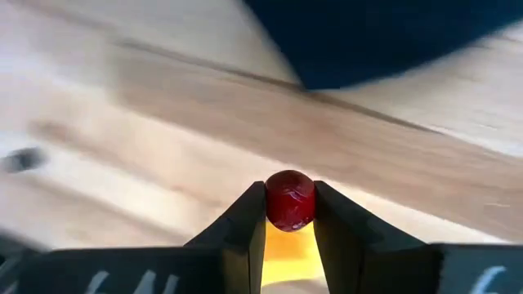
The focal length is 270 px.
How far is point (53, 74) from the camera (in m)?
0.15
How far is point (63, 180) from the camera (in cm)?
19.7
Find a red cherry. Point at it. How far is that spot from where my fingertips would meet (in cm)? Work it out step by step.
Where the fingertips would meet: at (292, 191), depth ≈ 10.9 cm
Red cherry: at (289, 186), depth ≈ 9.5 cm
Ahead = object depth − fingertip depth = 9.5 − 10.9 = -1.4 cm
Right of the fingertips ≈ -0.2 cm
Down from the fingertips ≈ -0.4 cm
Straight-line distance = √(ahead² + right² + down²) = √((-1.4)² + (-0.2)² + (-0.4)²) = 1.5 cm
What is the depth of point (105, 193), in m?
0.19
